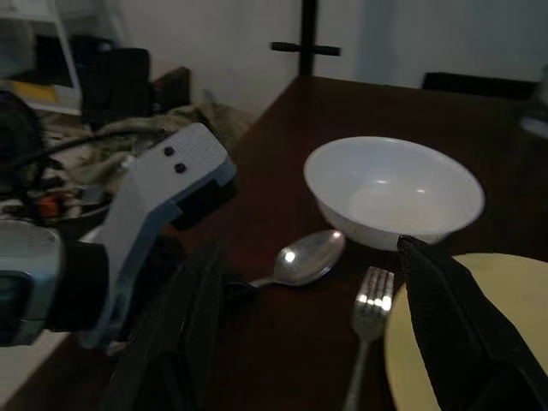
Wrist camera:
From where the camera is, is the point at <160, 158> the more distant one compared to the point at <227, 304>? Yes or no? no
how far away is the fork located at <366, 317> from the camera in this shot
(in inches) approx. 9.6 inches
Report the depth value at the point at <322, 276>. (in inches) approx. 10.8 inches
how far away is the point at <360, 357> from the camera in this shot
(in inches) approx. 8.8 inches
